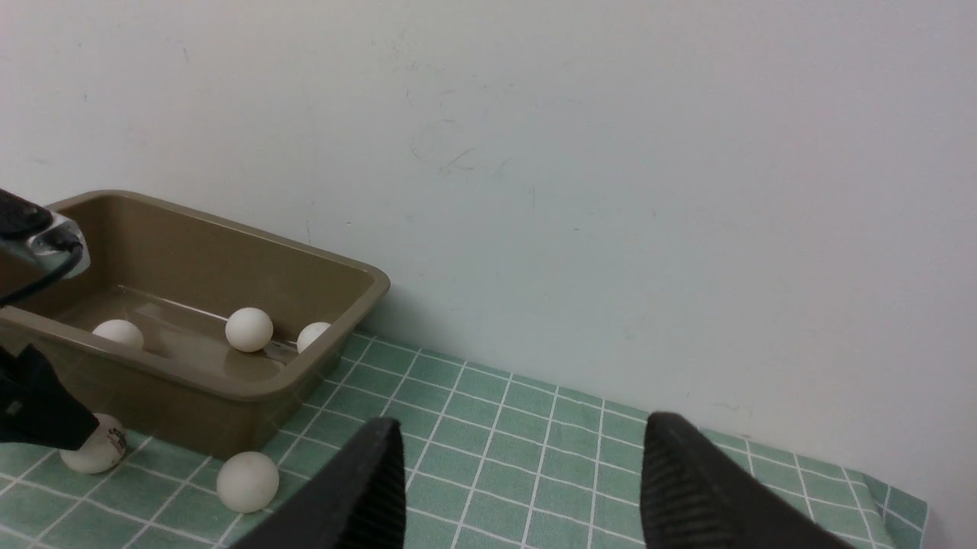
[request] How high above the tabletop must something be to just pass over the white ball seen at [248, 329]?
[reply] approximately 1.5 in
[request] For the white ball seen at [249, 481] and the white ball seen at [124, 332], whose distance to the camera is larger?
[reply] the white ball seen at [124, 332]
